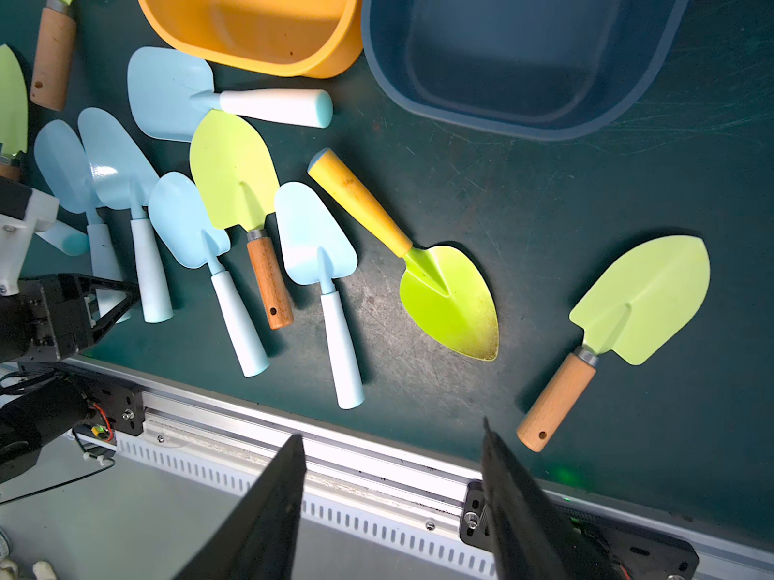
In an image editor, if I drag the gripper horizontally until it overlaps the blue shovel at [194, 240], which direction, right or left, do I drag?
left

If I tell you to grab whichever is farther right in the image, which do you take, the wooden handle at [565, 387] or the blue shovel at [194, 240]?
the wooden handle

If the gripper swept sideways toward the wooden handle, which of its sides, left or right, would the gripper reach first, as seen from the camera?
left

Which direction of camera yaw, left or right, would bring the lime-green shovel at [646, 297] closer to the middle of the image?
right

